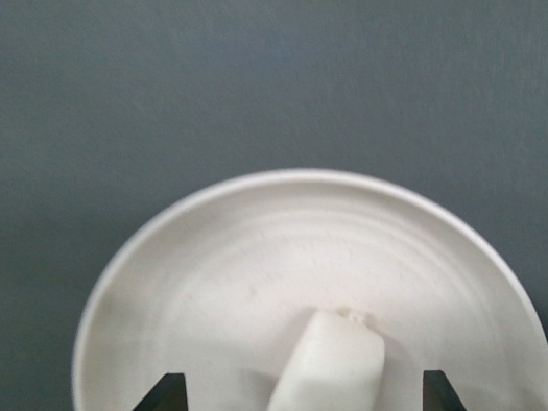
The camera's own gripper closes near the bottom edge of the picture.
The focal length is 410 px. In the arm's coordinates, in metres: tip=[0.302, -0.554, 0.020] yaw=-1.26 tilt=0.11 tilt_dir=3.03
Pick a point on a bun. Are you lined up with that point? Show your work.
Bun: pixel (324, 390)
Where the gripper would land: (306, 398)
Gap right in the picture ~ 0.008 m
Gap up in the picture ~ 0.004 m
Picture right, in the arm's axes = (cos(yaw), sin(yaw)) = (cos(-1.26), sin(-1.26)) = (0.306, -0.952)
Picture up, in the arm's axes = (-sin(yaw), cos(yaw)) = (0.952, 0.306)
Move = gap right * picture right + gap up * picture up = 0.008 * (0.306, -0.952) + 0.004 * (0.952, 0.306) = (0.006, -0.006) m
New position = tip + move = (0.302, -0.554) + (0.006, -0.006) = (0.308, -0.560) m
Length of the move = sqrt(0.006**2 + (-0.006)**2) = 0.008 m
Lined up (within 0.02 m)? 0.008 < 0.02, so yes
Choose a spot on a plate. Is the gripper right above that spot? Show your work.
Plate: pixel (204, 263)
Where the gripper would land: (306, 398)
Gap right in the picture ~ -0.048 m
Gap up in the picture ~ 0.051 m
Picture right, in the arm's axes = (cos(yaw), sin(yaw)) = (cos(-1.26), sin(-1.26)) = (0.306, -0.952)
Picture up, in the arm's axes = (-sin(yaw), cos(yaw)) = (0.952, 0.306)
Move = gap right * picture right + gap up * picture up = -0.048 * (0.306, -0.952) + 0.051 * (0.952, 0.306) = (0.034, 0.061) m
New position = tip + move = (0.302, -0.554) + (0.034, 0.061) = (0.336, -0.493) m
Length of the move = sqrt(0.034**2 + 0.061**2) = 0.070 m
Lined up (within 0.02 m)? 0.070 >= 0.02, so no
